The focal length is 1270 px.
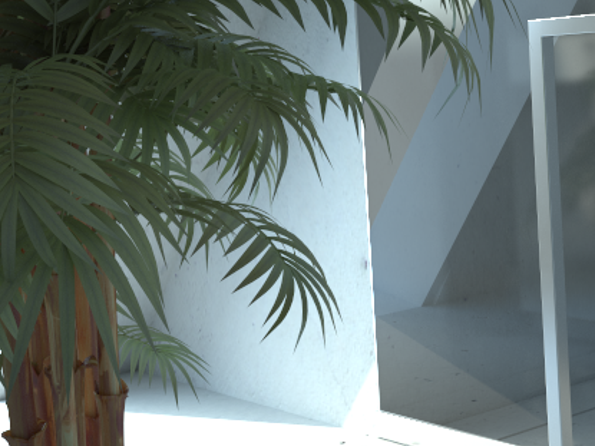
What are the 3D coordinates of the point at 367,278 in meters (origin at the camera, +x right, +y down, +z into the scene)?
(0.15, 0.12, 2.75)

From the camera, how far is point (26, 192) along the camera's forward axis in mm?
849

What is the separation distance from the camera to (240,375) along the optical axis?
3176 mm

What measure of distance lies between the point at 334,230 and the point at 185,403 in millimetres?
666

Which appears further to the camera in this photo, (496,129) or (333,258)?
(333,258)

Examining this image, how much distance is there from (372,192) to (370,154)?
0.27ft

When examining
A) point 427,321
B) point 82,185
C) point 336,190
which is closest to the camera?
point 82,185

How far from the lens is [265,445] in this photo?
278cm

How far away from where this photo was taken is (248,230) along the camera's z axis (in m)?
1.48

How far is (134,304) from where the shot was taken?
2.84 ft

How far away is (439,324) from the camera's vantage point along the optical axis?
2591 mm

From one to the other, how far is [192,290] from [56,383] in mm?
2026

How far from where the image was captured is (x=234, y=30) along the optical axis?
114 inches

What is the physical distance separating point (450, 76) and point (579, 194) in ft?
1.23

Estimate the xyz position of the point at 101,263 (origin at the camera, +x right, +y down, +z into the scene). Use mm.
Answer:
(-134, 27, 869)

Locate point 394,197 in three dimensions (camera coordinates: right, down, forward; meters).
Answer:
(0.20, -0.05, 2.65)

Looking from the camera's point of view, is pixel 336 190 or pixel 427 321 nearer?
pixel 427 321

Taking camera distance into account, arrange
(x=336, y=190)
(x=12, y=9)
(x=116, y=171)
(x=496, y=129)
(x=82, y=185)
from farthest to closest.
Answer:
(x=336, y=190) → (x=496, y=129) → (x=12, y=9) → (x=116, y=171) → (x=82, y=185)

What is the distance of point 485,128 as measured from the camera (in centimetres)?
242

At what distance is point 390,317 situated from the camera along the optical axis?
2.71 meters

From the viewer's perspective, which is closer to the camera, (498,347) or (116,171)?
(116,171)

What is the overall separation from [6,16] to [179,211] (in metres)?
0.28

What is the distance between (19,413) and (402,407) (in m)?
1.51
